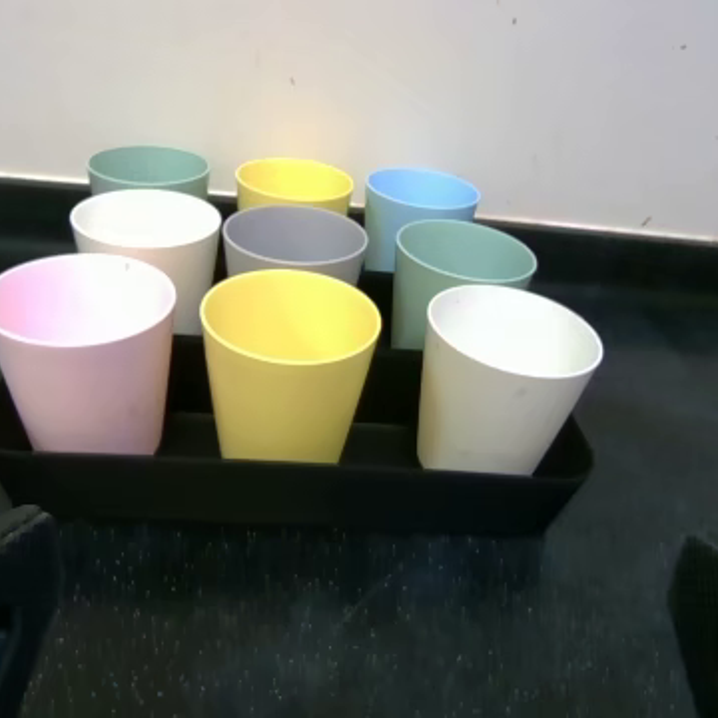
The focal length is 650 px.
Q1. one word, left or right: which side of the yellow cup seen at (290, 320) is the pale green cup seen at (457, 252) on in the picture?
A1. right

Q2. Vertically in the frame, which direction is the black tray seen at (373, 491) from the pale green cup seen at (457, 252): down or up?
A2. down

Q3. Is a finger opening of 14 centimetres too small for the yellow cup seen at (290, 320)?
A3. Nope

Q4. To get to the yellow cup seen at (290, 320), does the black tray seen at (373, 491) need to travel up or down in the frame?
A4. up

